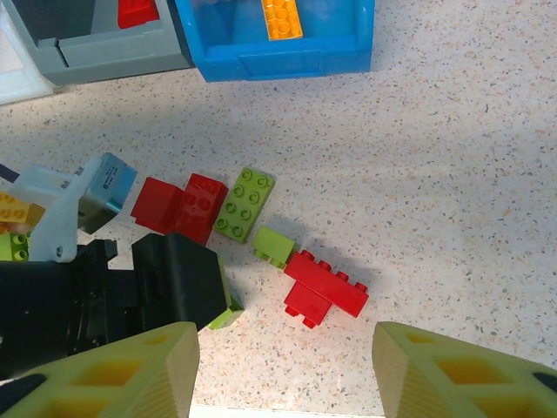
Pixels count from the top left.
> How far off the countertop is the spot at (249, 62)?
0.049 meters
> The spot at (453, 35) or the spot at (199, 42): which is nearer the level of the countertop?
the spot at (453, 35)
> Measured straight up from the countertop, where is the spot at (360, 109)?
0.000 meters
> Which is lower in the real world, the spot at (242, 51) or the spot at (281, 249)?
the spot at (281, 249)
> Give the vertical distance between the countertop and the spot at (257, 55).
0.056 meters
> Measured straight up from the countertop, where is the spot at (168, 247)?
0.117 meters
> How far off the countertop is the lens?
0.292 meters
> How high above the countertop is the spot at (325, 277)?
0.032 meters
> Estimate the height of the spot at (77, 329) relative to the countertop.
0.140 meters
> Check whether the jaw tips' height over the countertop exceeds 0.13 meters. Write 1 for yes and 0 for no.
1
